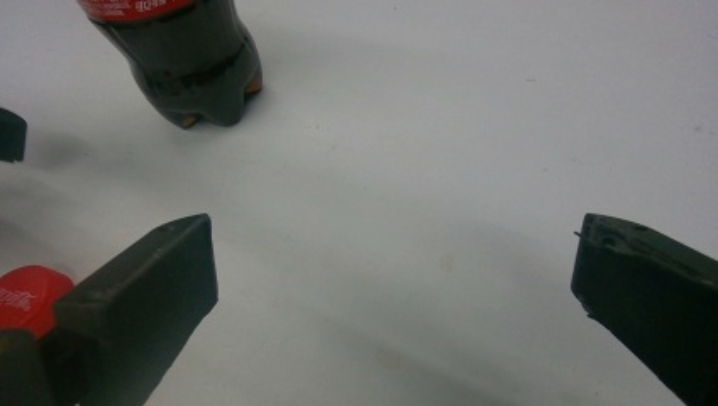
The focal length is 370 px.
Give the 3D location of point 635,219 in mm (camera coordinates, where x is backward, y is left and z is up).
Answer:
(-141, -107, -6)

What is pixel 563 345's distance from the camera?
0.390 ft

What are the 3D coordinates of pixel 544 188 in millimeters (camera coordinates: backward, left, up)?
(-153, -78, 6)

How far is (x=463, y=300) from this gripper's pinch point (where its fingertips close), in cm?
4.3

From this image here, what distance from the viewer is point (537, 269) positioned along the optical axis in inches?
5.27

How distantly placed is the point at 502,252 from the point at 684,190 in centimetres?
7.9

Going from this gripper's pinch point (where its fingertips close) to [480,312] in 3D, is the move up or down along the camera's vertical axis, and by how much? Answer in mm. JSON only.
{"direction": "down", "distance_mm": 30}

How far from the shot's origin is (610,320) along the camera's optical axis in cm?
7.9

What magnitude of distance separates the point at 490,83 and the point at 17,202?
0.248m

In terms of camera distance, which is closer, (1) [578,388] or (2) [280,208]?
(1) [578,388]

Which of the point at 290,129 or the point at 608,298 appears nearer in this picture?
the point at 608,298

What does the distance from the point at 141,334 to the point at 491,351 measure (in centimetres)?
10.3

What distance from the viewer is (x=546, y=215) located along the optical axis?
0.478 feet

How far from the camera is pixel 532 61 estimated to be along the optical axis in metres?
0.198

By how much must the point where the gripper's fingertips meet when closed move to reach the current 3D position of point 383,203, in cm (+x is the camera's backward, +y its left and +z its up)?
(-4.6, -0.2, 0.8)

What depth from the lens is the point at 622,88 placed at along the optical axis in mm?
180

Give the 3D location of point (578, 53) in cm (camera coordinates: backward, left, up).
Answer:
(-19.8, -12.0, 8.2)

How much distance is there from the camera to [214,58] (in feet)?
0.548

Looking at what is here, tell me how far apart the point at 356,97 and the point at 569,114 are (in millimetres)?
106

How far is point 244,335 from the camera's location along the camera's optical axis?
0.133 m

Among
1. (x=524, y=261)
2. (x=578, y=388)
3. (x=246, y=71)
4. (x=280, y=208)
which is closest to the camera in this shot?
(x=578, y=388)

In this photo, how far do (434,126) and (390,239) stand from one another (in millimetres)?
66

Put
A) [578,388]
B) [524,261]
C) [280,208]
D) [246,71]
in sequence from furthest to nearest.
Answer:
[246,71] > [280,208] > [524,261] > [578,388]

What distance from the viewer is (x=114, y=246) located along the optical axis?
0.528 feet

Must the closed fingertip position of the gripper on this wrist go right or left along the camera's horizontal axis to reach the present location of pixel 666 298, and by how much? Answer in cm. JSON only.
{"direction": "right", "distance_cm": 4.7}

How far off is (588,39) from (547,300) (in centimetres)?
15.9
